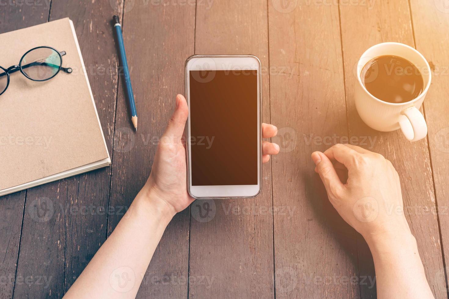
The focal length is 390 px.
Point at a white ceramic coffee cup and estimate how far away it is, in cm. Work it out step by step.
Position in the image: (392, 110)
Edges: (386, 42), (407, 138)
Span in pixels = √((407 − 386)² + (138 − 42)²) = 98 px
True span ≈ 10.2 cm
Depth = focal length × true span / span in pixels = 390 × 10.2 / 98 = 40.6 cm
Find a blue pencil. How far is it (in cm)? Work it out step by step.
Position in the image: (126, 72)
Edges: (115, 16), (136, 130)
Span in pixels = √((136 − 115)² + (130 − 16)²) = 116 px
True span ≈ 14.5 cm
Depth = focal length × true span / span in pixels = 390 × 14.5 / 116 = 48.8 cm
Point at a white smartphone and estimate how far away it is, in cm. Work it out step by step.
Position in the image: (224, 126)
Edges: (223, 55), (224, 197)
Span in pixels = √((224 − 223)² + (197 − 55)²) = 142 px
True span ≈ 15.4 cm
Depth = focal length × true span / span in pixels = 390 × 15.4 / 142 = 42.3 cm
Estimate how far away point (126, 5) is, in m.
0.510
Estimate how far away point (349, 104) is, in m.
0.482
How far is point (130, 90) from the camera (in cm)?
48.3
